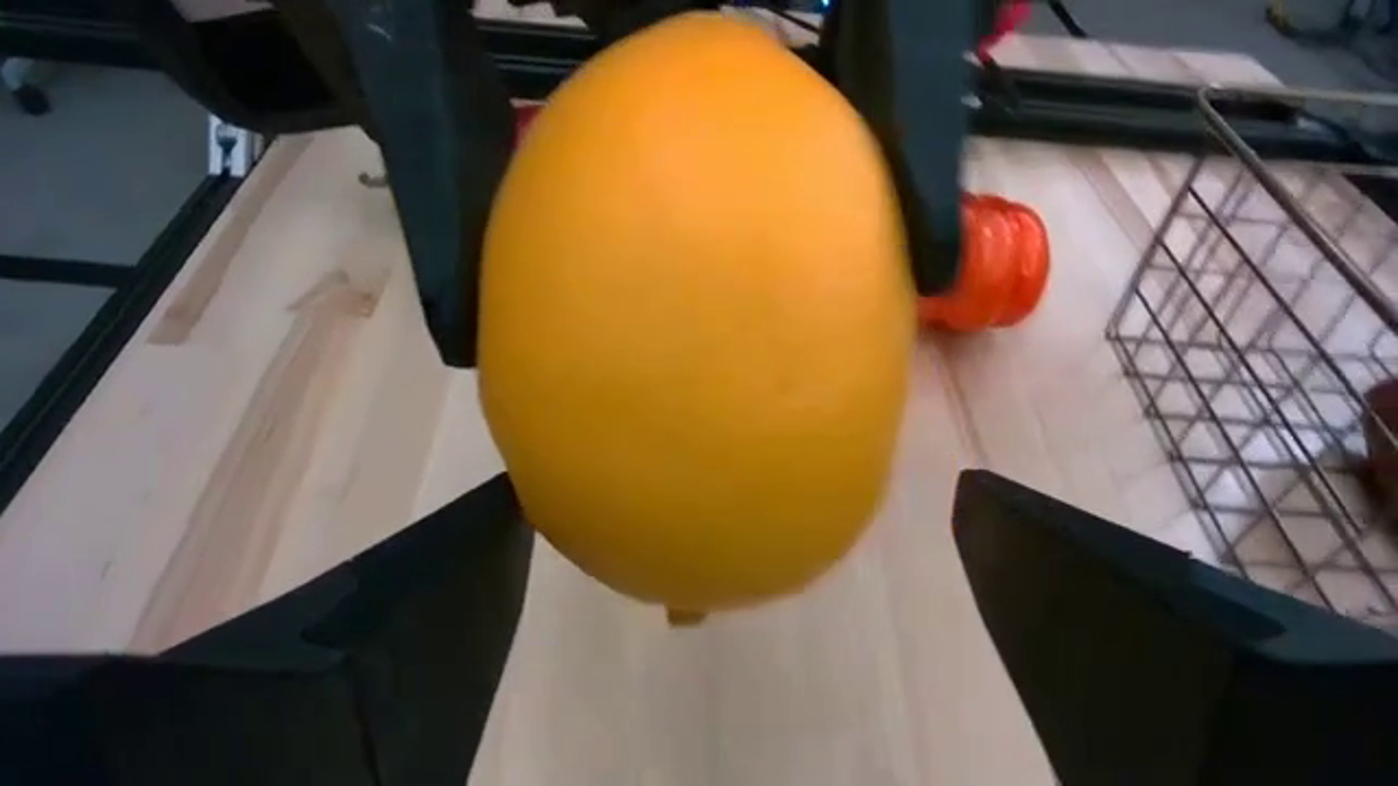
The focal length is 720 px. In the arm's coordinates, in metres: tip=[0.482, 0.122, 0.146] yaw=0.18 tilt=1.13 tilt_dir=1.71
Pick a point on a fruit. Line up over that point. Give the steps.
Fruit: at (695, 346)
Spot straight below the gripper: (765, 509)
Gap right in the image ≈ -0.013 m
Gap up in the image ≈ -0.011 m (measured parallel to the ground, though from here the point appears above the landing spot)
Image right, in the arm's axes = (cos(yaw), sin(yaw)) = (cos(0.18), sin(0.18)) = (0.984, 0.179)
Image up, in the arm's axes = (-sin(yaw), cos(yaw)) = (-0.179, 0.984)
Move = gap right × image right + gap up × image up = -0.013 × (0.984, 0.179) + (-0.011) × (-0.179, 0.984) = (-0.011, -0.013) m
Target = tip + move = (0.482, 0.122) + (-0.011, -0.013) = (0.471, 0.109) m
Length of the move = √((-0.011)² + (-0.013)²) = 0.017 m
Lined up before moving (within 0.02 m)? 0.017 < 0.02, so yes
